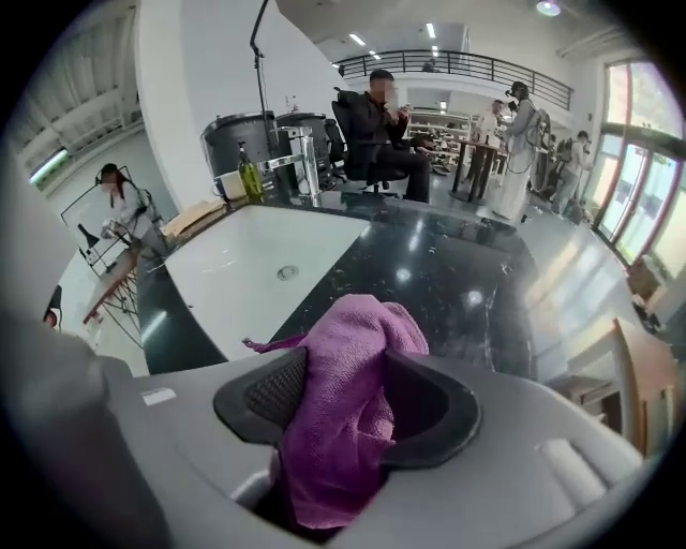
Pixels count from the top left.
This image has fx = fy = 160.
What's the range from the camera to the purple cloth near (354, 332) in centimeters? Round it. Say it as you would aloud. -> Eleven centimetres
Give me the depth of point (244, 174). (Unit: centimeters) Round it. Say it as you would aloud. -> Forty-three centimetres
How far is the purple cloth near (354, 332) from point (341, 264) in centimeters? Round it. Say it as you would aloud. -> Ten centimetres
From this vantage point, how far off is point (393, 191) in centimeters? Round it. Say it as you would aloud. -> One hundred fifty-five centimetres
